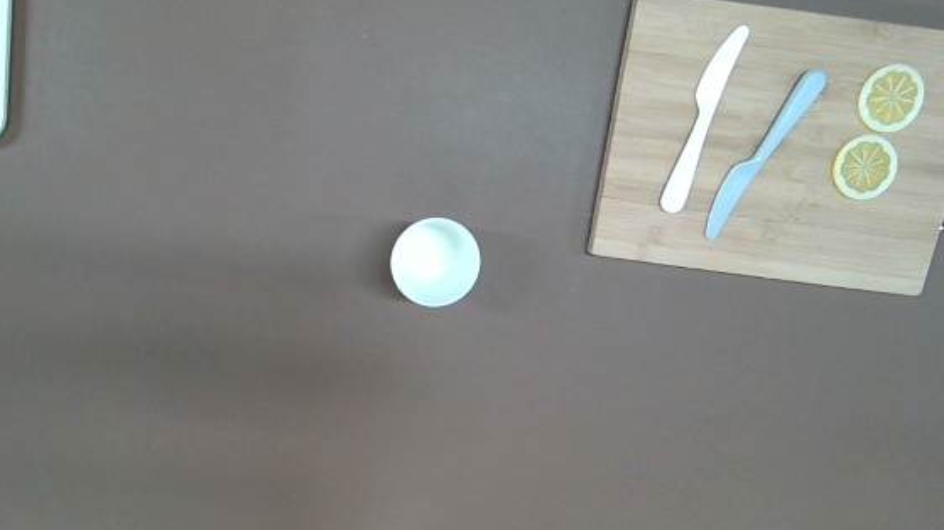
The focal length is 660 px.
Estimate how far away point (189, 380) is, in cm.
67.1
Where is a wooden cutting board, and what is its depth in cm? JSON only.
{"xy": [796, 230], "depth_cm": 62.8}
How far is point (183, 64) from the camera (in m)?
0.60
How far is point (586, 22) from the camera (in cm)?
59.6
